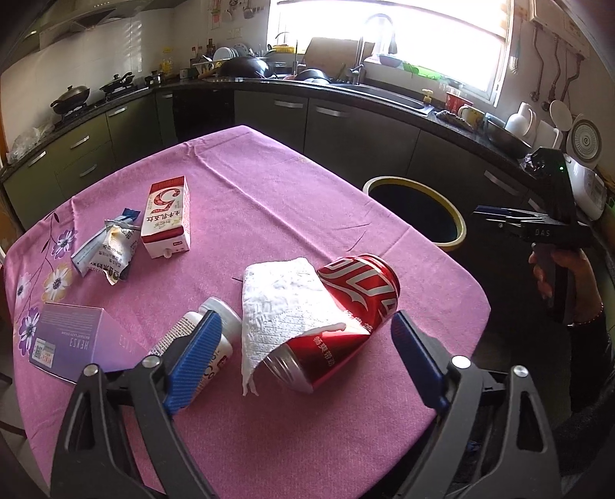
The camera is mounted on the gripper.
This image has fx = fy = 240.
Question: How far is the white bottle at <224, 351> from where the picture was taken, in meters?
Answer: I'd say 0.145 meters.

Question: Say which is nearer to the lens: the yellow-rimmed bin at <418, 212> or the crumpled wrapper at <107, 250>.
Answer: The crumpled wrapper is closer to the camera.

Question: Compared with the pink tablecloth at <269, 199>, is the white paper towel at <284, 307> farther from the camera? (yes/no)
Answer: no

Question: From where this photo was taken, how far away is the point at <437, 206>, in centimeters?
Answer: 48.1 centimeters.

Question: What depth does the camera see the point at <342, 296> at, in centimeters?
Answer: I'd say 16.2 centimeters.

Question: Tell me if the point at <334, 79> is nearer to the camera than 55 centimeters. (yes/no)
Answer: no

